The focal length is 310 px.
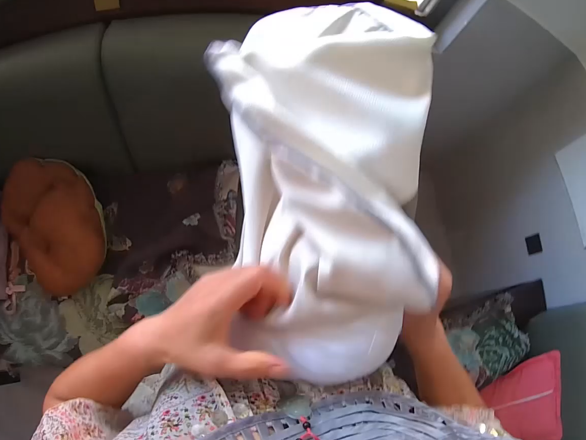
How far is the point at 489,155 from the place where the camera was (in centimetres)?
113.1

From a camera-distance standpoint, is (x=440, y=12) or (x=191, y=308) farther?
(x=440, y=12)

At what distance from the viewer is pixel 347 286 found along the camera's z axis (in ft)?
0.662

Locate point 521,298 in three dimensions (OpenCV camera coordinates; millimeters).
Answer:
(1042, 361, 1109)

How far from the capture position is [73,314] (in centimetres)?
68.5

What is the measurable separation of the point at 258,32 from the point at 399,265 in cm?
34.1

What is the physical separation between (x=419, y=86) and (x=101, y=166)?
2.820ft

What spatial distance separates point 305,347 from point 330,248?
0.271ft

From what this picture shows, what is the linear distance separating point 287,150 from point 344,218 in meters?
0.065

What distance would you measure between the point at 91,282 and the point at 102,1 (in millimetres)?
718

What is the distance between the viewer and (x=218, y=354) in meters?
0.207

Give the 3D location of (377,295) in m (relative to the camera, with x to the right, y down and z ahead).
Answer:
(0.058, 0.052, 0.204)

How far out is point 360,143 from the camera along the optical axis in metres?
0.239

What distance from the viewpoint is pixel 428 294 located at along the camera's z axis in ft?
0.667

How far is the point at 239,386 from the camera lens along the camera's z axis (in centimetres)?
22.7

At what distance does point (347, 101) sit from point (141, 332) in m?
0.258

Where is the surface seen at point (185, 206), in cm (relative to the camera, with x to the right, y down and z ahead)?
(-31.2, -3.8, 86.7)

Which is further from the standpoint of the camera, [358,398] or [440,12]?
[440,12]

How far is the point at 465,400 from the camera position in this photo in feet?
0.973

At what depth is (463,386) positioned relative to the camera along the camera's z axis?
1.004 feet
